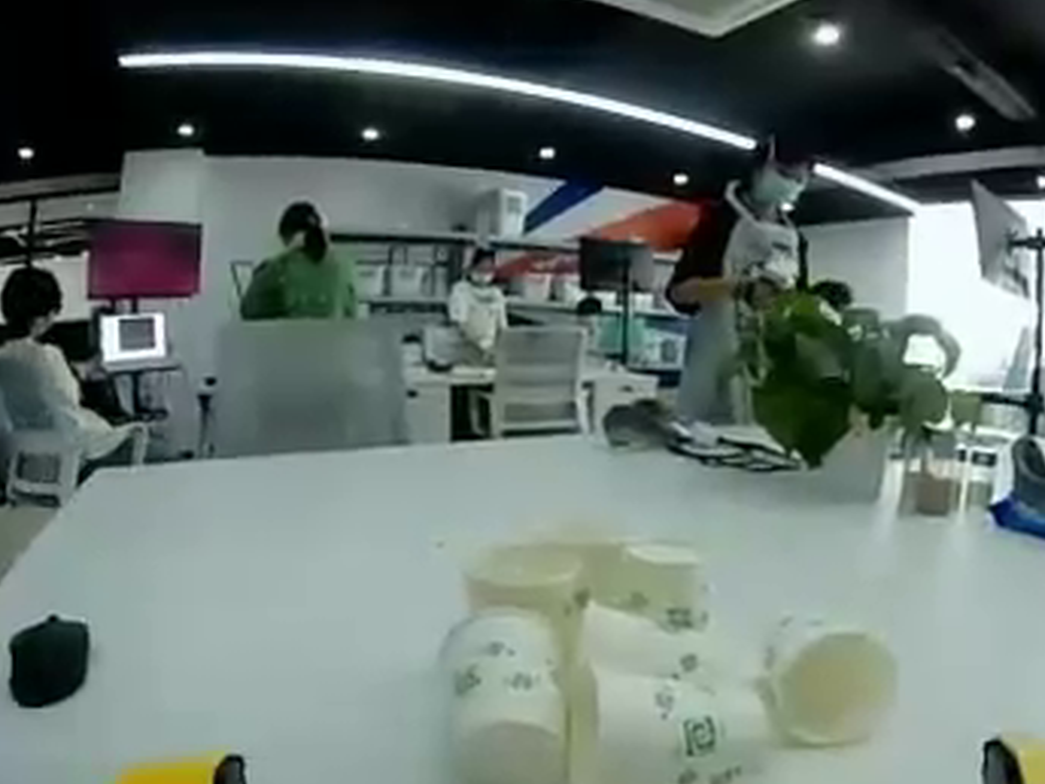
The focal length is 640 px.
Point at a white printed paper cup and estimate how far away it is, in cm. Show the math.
Position in the image: (651, 581)
Endpoints: (612, 563), (706, 599)
Apparent span = √((706 - 612)² + (599 - 563)²) = 101 px
Physical span ≈ 6.3 cm
Distance = focal length × physical span / apparent span = 640 × 6.3 / 101 = 39.9 cm
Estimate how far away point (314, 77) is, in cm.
366.5
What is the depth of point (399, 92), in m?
4.204
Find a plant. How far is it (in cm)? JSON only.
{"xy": [827, 375], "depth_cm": 82.3}
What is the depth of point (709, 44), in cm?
355.8
